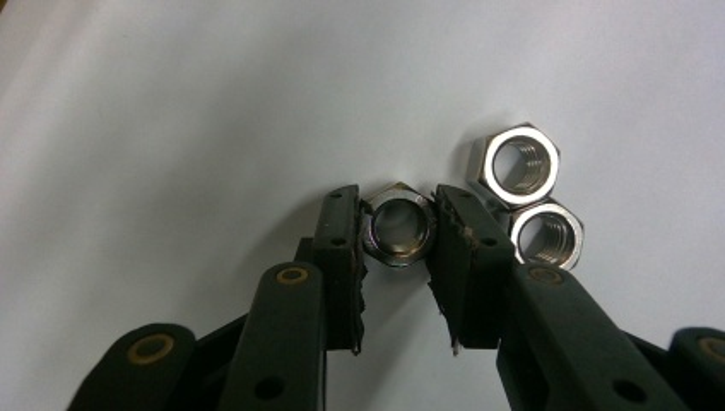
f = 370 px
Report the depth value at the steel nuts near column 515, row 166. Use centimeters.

10.8 centimeters.

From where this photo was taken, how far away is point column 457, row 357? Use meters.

0.114 meters.

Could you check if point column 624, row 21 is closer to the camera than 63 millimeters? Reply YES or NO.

NO.

